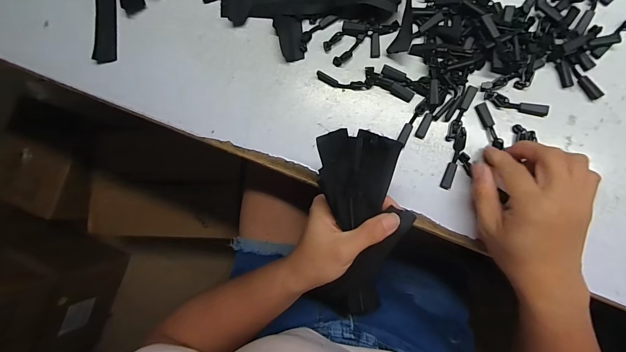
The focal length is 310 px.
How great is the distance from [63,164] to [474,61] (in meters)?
1.02

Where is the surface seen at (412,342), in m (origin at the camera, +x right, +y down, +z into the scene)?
(0.112, 0.186, 0.353)

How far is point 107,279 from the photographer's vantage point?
1.08 metres

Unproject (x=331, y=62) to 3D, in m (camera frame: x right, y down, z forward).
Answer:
(0.018, -0.116, 0.322)

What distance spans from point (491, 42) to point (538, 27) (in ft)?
0.17

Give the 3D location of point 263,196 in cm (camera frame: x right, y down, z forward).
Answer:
(-7.0, 2.8, 43.9)

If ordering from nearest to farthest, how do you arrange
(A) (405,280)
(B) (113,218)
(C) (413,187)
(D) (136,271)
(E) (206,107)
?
(C) (413,187) < (E) (206,107) < (A) (405,280) < (B) (113,218) < (D) (136,271)

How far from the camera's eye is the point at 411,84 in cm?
30.5

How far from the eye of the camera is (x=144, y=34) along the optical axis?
0.36 metres

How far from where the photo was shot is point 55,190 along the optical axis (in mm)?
873

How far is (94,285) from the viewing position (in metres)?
1.03

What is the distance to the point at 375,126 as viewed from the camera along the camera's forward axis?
0.31 meters

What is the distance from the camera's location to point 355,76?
31.7cm

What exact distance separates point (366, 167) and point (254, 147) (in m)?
0.14

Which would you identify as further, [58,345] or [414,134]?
[58,345]

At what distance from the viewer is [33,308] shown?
855 millimetres

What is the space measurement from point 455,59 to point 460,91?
31 millimetres

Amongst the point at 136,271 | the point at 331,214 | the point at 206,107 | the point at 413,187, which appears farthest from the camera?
the point at 136,271

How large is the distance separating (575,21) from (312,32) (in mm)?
244

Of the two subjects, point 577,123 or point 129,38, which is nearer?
point 577,123

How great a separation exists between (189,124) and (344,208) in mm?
199

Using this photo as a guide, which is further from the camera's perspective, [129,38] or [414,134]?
[129,38]

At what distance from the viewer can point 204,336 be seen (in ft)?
0.99
